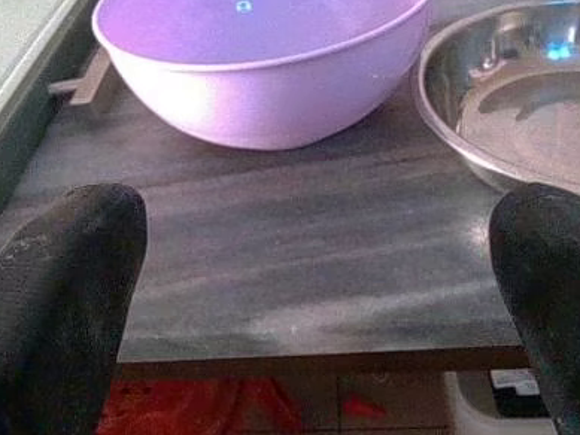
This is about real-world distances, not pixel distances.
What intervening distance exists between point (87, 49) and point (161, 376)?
0.731 feet

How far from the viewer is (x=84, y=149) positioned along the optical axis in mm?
281

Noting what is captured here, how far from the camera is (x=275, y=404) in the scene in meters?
0.805

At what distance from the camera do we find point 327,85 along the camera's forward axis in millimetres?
204

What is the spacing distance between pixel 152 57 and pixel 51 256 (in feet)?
0.678

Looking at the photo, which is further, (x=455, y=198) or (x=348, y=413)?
(x=348, y=413)

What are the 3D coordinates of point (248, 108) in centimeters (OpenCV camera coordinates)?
(-1.4, -3.8, 20.7)

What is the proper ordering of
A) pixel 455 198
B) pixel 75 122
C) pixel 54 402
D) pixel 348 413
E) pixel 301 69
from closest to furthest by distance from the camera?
pixel 54 402, pixel 301 69, pixel 455 198, pixel 75 122, pixel 348 413

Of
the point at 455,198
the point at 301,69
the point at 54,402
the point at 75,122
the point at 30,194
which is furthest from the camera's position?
the point at 75,122

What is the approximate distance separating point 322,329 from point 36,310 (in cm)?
13.7

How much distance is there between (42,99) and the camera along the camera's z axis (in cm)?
29.9

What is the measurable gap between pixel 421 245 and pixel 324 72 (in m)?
0.068

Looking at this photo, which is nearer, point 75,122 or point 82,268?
point 82,268

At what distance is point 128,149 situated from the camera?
0.276 meters

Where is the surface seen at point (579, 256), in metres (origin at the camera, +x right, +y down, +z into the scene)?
(0.036, 0.005, 0.077)

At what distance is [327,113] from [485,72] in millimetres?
85

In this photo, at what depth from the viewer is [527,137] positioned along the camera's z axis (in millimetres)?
238

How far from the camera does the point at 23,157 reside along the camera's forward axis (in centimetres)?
27.6

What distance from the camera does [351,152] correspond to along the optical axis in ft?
0.821

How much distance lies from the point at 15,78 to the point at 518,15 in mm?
244

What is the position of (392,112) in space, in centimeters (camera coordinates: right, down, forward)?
(4.5, -4.6, 26.4)

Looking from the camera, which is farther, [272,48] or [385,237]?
[272,48]

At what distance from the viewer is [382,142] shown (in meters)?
0.252
